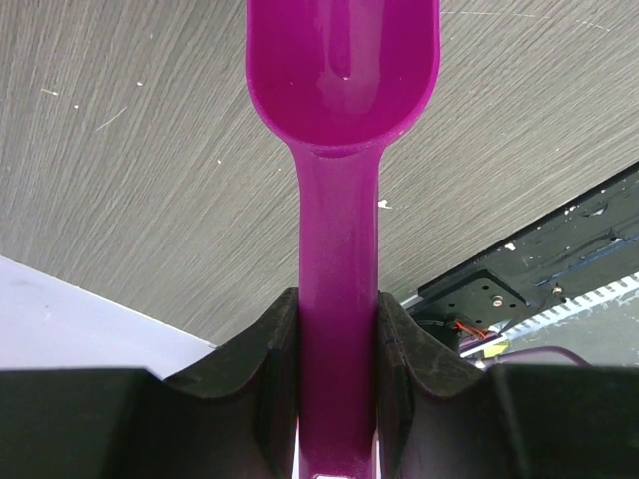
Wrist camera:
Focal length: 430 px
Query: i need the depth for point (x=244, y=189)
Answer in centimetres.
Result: Somewhere near 35cm.
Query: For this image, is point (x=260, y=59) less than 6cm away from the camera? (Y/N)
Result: N
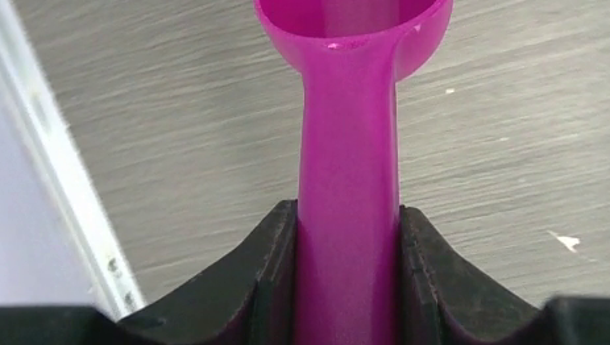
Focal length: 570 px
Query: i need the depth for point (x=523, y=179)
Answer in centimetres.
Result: Somewhere near 35cm.
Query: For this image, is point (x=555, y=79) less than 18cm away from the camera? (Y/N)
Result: N
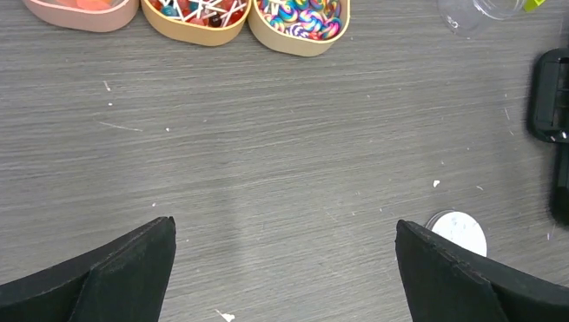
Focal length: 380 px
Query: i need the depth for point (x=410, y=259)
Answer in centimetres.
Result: Somewhere near 13cm.
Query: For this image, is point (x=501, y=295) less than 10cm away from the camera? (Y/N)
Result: Y
